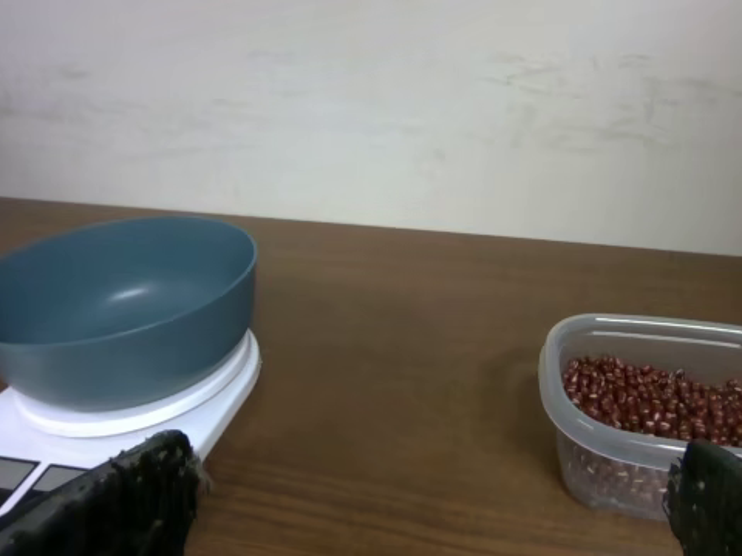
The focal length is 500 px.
distance from camera to the scale at pixel x=28, y=445? Report lengths in cm. A rough figure will do.
29 cm
Estimate the left/right move needed to align the gripper with the blue bowl at pixel x=99, y=317. Report lengths in cm. A rough figure will do.
left by 25 cm
Along the approach direction, how far must the gripper still advance to reach the blue bowl at pixel x=99, y=317? Report lengths in cm. A rough figure will do.
25 cm
Please report the left/right offset of the scale at pixel x=28, y=445 from the gripper. Report lengths in cm. A rough figure will do.
left by 24 cm
